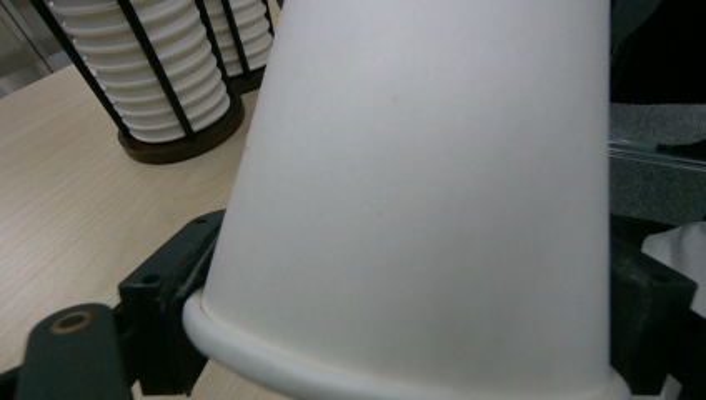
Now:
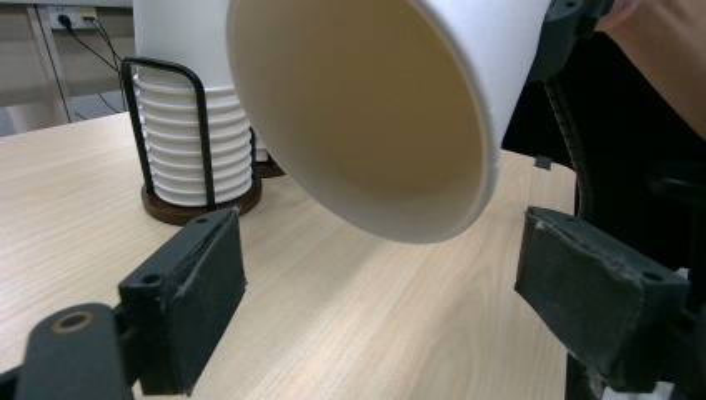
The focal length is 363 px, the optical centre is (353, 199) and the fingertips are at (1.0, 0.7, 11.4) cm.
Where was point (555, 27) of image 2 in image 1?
out of view
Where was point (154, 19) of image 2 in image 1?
out of view
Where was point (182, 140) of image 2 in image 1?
[133, 68]
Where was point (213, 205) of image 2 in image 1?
[193, 135]
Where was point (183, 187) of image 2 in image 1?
[155, 122]
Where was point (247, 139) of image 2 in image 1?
[207, 49]
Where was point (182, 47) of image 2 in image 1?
out of view
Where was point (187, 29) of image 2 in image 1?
out of view
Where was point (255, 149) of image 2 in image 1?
[222, 61]
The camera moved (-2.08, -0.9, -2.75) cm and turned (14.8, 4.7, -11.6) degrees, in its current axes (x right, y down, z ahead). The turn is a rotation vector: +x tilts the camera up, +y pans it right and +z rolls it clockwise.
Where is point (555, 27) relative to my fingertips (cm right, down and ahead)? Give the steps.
Same point in image 1: out of view, so can't triangulate
Depth ≈ 12.2 cm
Right of the camera ≈ 6.9 cm
Down from the camera ≈ -5.9 cm
From the fingertips = (right, down, depth) - fingertips = (6.9, -5.9, 12.2) - (1.0, 0.7, 11.4) = (5.9, -6.6, 0.8) cm
Between the fingers? no
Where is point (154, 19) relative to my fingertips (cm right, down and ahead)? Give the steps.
Same point in image 1: out of view, so can't triangulate
Depth ≈ 22.4 cm
Right of the camera ≈ -12.5 cm
Down from the camera ≈ -11.3 cm
From the fingertips = (right, down, depth) - fingertips = (-12.5, -11.3, 22.4) - (1.0, 0.7, 11.4) = (-13.5, -12.0, 11.0) cm
Between the fingers? no
